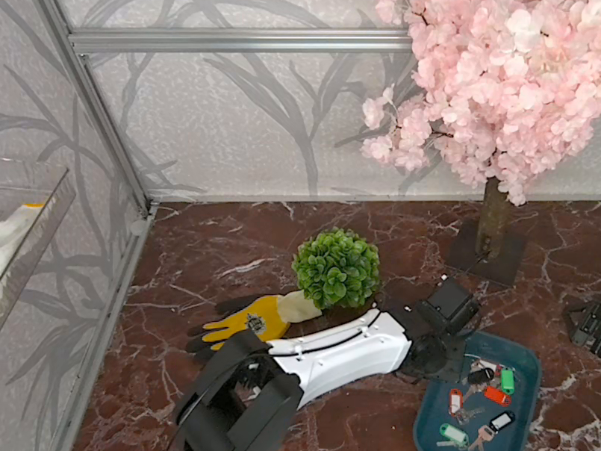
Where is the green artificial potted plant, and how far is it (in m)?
(337, 267), 0.935 m
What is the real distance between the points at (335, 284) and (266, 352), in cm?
42.2
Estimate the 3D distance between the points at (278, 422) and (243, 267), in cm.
66.3
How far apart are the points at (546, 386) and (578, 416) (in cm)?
6.8
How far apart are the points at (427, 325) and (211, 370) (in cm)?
26.2
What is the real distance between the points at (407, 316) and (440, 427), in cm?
31.6
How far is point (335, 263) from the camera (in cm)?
93.7
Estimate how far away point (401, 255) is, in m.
1.140
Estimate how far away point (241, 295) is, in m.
1.069
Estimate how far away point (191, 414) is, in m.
0.518
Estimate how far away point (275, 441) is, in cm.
51.0
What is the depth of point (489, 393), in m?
0.946
